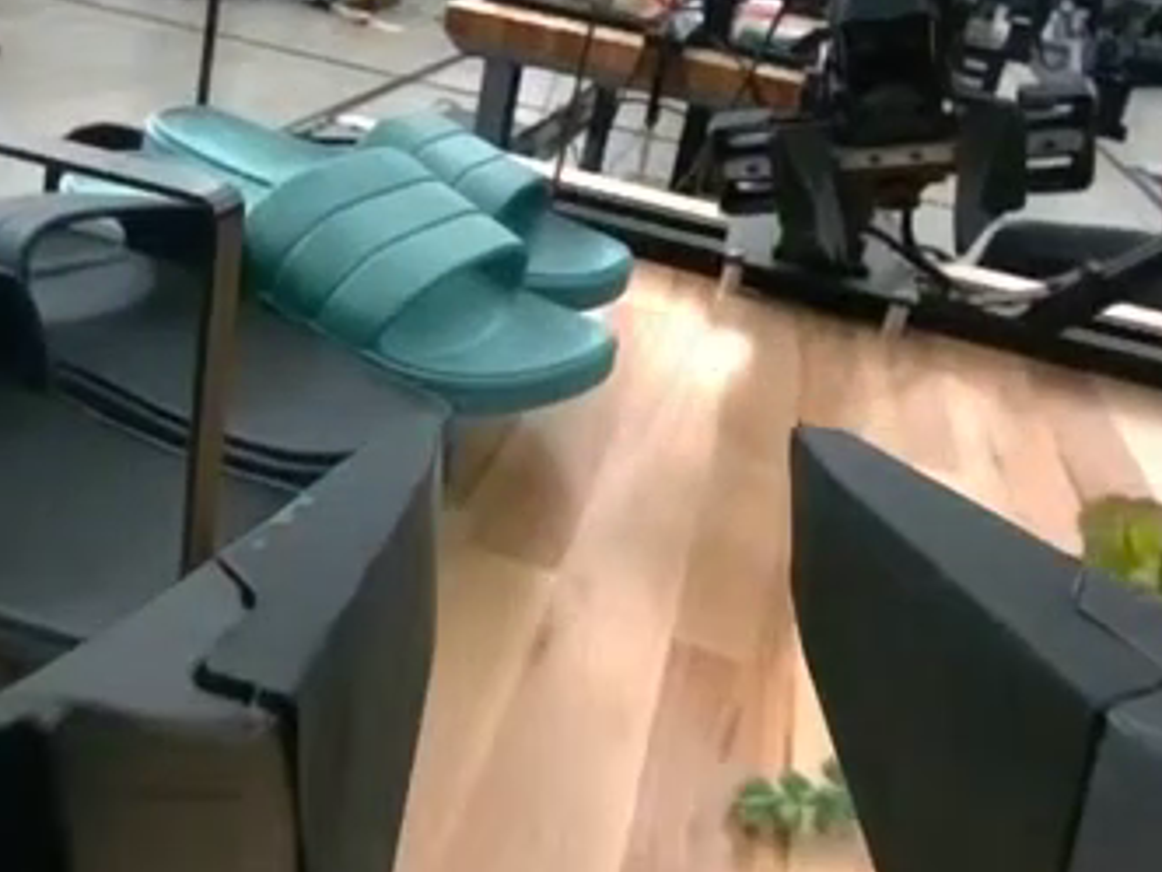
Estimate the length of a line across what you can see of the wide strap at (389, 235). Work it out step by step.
True span ≈ 9.4 cm
Edges: (260, 287), (471, 203)
Apparent span = √((471 - 260)² + (287 - 203)²) = 227 px
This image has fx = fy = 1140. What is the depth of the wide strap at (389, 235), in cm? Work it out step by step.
Depth = focal length · true span / apparent span = 1140 · 9.4 / 227 = 47.2 cm
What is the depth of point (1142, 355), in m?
0.724
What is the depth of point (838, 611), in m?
0.091
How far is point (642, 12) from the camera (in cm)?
199.5
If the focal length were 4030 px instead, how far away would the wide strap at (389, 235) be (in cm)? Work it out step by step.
Depth = focal length · true span / apparent span = 4030 · 9.4 / 227 = 166.9 cm
